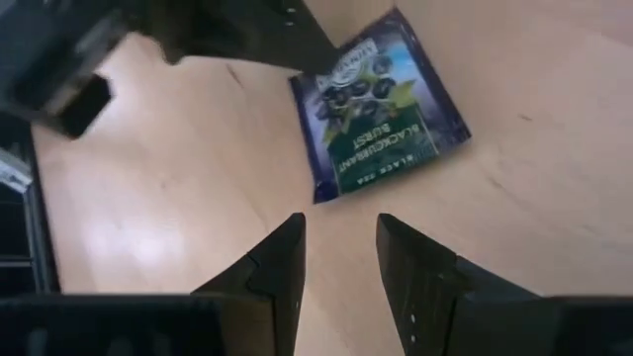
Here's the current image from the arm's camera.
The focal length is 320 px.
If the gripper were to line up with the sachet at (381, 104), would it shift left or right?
Right

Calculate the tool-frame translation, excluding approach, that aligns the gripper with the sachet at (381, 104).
1.9 centimetres to the right and 3.6 centimetres up

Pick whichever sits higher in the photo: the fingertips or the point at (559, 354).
The fingertips

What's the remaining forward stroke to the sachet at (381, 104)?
4.7 centimetres

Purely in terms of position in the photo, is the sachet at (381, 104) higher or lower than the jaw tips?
Higher

